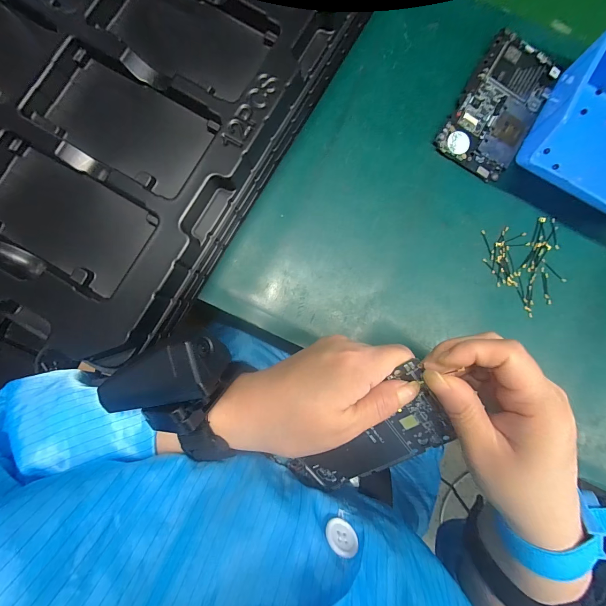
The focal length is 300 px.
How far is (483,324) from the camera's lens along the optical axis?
0.257 metres

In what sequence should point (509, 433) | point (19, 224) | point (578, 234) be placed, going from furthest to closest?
point (578, 234)
point (19, 224)
point (509, 433)

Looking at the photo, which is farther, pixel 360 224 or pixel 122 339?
pixel 360 224

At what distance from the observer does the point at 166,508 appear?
0.151 m

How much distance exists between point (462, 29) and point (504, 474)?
14.38 inches

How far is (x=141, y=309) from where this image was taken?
20.2 cm

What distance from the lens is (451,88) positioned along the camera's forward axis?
10.64 inches

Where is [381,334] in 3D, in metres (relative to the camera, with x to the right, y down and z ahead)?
(0.067, 0.027, 0.256)

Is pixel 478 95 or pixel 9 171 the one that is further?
pixel 478 95

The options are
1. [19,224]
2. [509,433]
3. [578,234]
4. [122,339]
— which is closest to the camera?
[509,433]

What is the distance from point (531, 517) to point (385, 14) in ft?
1.313

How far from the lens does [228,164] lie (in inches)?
8.36

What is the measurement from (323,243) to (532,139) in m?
0.211

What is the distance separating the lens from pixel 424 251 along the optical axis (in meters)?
0.262

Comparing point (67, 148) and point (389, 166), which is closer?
point (67, 148)

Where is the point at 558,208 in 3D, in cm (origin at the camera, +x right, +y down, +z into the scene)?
(22.4, -8.3, 26.4)

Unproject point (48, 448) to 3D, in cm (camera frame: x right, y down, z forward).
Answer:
(-14.4, 8.3, 17.0)

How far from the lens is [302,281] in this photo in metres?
0.258

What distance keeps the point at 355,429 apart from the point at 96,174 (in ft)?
0.823

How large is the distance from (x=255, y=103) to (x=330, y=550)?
0.946 feet

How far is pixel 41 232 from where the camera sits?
231mm

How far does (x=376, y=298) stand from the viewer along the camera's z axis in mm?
257

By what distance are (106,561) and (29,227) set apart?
23.3 centimetres
